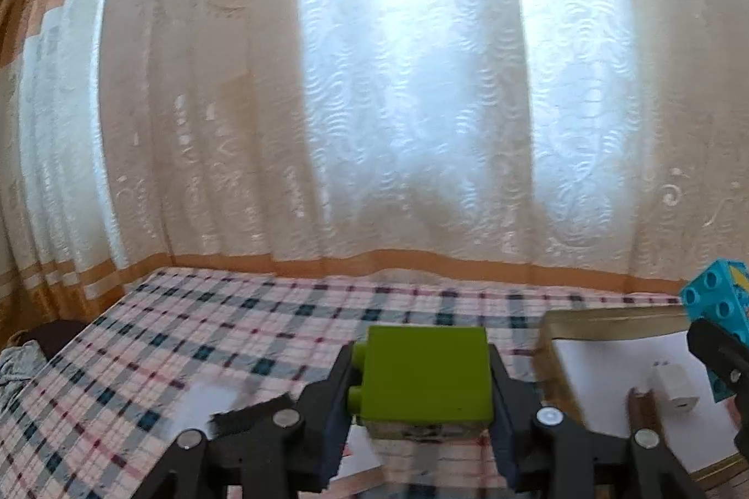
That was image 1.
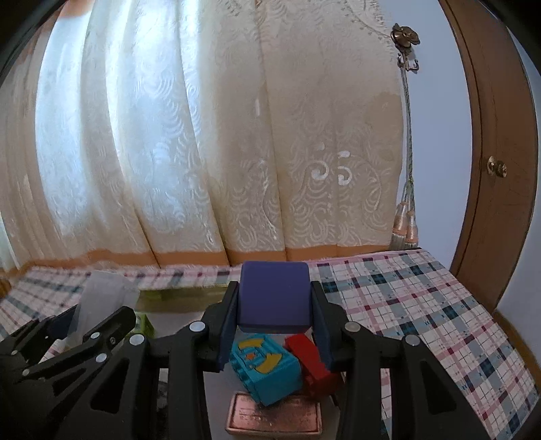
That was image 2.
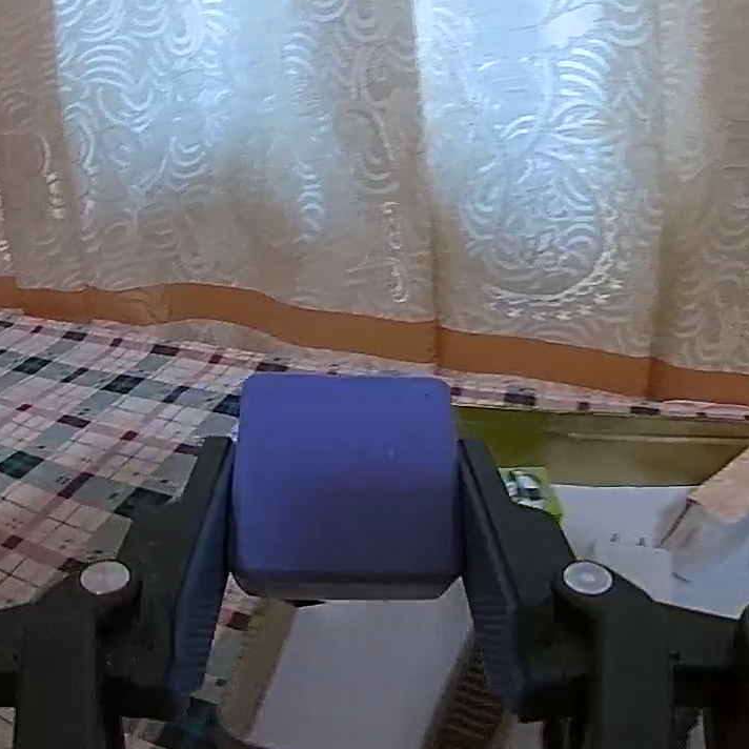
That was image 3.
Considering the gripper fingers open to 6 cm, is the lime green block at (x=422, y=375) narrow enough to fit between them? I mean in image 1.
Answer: yep
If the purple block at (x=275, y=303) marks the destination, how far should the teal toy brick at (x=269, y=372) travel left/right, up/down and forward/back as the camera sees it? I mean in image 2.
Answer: 0.3 cm right, 6.5 cm up, 2.5 cm back
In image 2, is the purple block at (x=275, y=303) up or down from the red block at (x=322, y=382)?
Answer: up
